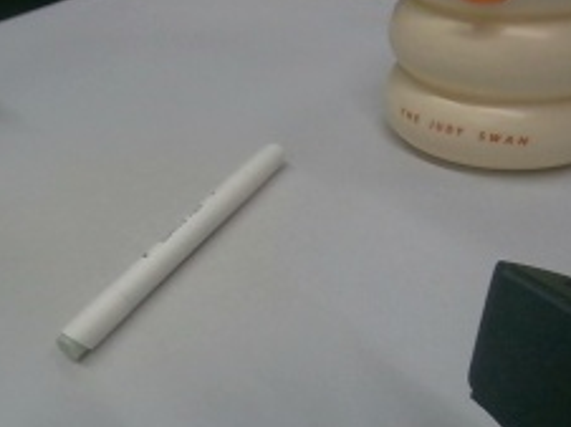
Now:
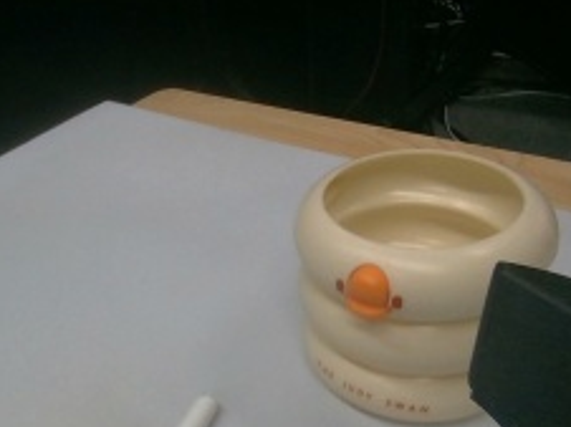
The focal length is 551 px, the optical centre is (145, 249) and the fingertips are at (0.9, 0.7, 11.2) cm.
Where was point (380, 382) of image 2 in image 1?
[476, 114]
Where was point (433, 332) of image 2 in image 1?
[559, 31]
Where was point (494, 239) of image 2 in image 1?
out of view
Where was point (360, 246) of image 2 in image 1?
out of view
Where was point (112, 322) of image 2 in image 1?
[172, 105]
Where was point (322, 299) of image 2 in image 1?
[421, 17]
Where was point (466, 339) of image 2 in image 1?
out of view
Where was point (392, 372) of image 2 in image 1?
[495, 98]
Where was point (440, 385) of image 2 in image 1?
[554, 110]
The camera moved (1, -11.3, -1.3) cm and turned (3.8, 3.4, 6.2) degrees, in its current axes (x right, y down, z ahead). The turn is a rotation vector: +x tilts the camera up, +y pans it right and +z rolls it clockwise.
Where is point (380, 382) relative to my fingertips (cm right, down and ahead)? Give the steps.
Match in image 1: (476, 114)
Lens distortion: small
Without the rotation = (476, 114) rotated by (-3.8, -3.4, -6.2) degrees = (415, 124)
Parallax in y = 124 − 382 = -258 px
Pixels from centre = 124 − 249 = -125 px
Depth = (focal length × move down − pixels from centre × move ahead) / parallax = (551 × (-11.3) − (-125) × (-1.3)) / (-258) = (-6226.3 − 162.5) / (-258) = -6388.8 / (-258) = 24.8 cm
Right of the camera = (x − centre x) × depth / focal length = (380 − 145) × 24.8 / 551 = 10.6 cm
Down from the camera = (y − centre y) × depth / focal length = (382 − 249) × 24.8 / 551 = 6.0 cm
Offset = (right, down, depth) − fingertips = (10.6, 6.0, 24.8) − (0.9, 0.7, 11.2) = (9.7, 5.3, 13.6) cm
Is that point where the fingertips would close? no
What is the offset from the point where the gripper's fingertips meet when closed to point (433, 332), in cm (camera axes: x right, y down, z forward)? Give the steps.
Match in image 1: (559, 31)
Lens distortion: small
Without the rotation = (559, 31) rotated by (-3.8, -3.4, -6.2) degrees = (479, 41)
Parallax in y = 41 − 332 = -291 px
Pixels from centre = 41 − 249 = -208 px
Depth = (focal length × move down − pixels from centre × move ahead) / parallax = (551 × (-11.3) − (-208) × (-1.3)) / (-291) = (-6226.3 − 270.4) / (-291) = -6496.7 / (-291) = 22.3 cm
Right of the camera = (x − centre x) × depth / focal length = (433 − 145) × 22.3 / 551 = 11.7 cm
Down from the camera = (y − centre y) × depth / focal length = (332 − 249) × 22.3 / 551 = 3.4 cm
Offset = (right, down, depth) − fingertips = (11.7, 3.4, 22.3) − (0.9, 0.7, 11.2) = (10.8, 2.7, 11.1) cm
Is that point where the fingertips would close? no
